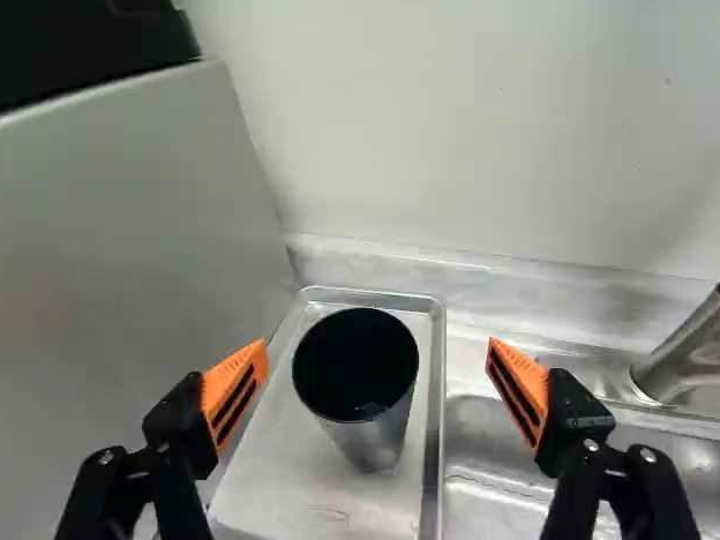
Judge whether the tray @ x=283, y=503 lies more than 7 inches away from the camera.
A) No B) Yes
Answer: B) Yes
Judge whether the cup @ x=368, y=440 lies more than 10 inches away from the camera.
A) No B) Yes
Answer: A) No
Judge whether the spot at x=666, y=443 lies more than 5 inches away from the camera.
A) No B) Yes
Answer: B) Yes
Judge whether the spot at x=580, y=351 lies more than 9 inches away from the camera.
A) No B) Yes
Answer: B) Yes
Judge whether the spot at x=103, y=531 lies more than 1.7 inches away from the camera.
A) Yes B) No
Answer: A) Yes
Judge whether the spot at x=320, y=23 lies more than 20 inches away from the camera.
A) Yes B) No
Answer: B) No
